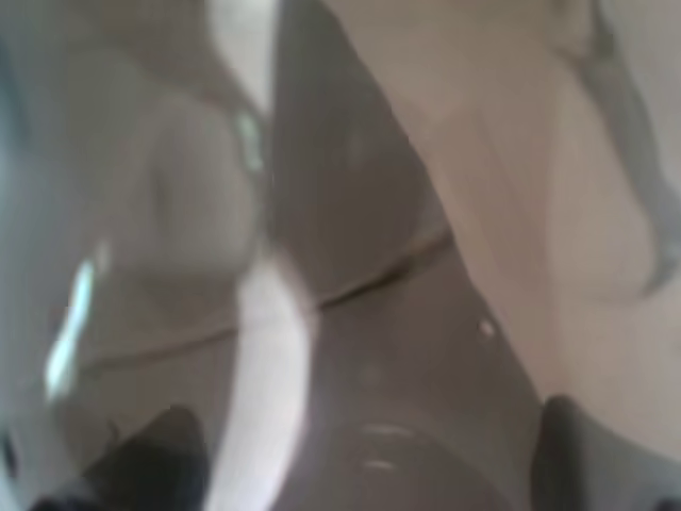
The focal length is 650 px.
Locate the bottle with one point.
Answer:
[351,318]

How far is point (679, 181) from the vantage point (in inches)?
9.06

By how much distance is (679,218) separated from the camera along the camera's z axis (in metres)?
0.235
